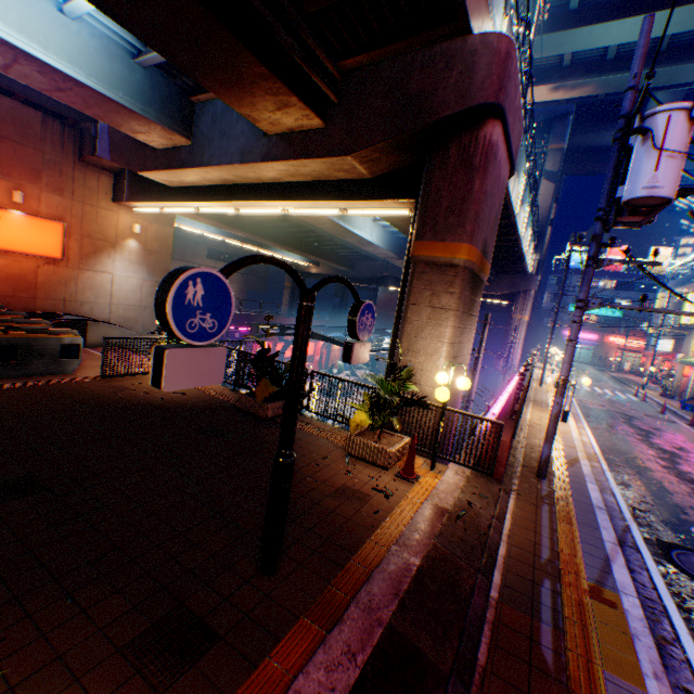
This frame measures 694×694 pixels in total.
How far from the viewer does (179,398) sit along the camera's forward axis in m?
9.19

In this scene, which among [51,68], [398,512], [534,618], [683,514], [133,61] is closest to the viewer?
[534,618]

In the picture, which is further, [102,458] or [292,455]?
[102,458]

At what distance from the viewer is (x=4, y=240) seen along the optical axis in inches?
537

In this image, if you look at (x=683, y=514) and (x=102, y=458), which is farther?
(x=683, y=514)

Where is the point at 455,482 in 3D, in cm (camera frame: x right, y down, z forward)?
(213, 264, 677)

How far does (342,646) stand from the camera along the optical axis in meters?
3.15

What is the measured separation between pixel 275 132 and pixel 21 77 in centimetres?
666

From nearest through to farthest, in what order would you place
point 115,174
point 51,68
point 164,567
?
1. point 164,567
2. point 51,68
3. point 115,174

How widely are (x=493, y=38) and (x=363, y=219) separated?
15.6 metres

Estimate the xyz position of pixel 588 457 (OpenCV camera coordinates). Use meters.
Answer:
(7.58, 3.46, 10.90)

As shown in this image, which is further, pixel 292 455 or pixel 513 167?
pixel 513 167

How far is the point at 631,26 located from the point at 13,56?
31667 millimetres

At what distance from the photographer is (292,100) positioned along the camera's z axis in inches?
322

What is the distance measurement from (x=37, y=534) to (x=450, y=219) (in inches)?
350

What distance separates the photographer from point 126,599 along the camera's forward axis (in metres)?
3.35

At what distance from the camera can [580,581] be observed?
4863 millimetres

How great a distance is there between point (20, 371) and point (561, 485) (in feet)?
44.3

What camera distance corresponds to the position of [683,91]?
97.4ft

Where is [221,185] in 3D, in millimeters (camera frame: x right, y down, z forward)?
(-4726, -6076, 13094)

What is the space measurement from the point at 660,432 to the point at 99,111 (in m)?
25.3

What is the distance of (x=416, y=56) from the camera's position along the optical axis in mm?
7863

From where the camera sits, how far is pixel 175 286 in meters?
2.25
